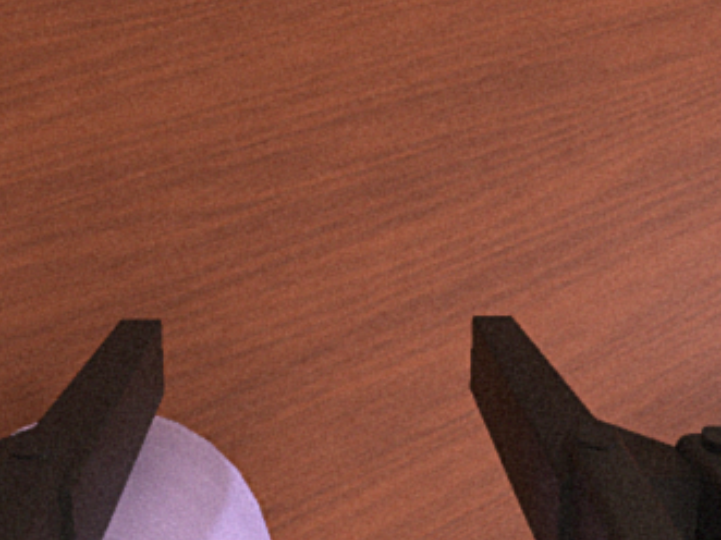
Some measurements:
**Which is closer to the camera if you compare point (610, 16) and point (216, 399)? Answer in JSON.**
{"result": "point (216, 399)"}

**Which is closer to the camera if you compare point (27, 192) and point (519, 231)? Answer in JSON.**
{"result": "point (27, 192)"}

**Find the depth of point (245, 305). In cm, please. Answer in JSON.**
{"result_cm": 19.8}

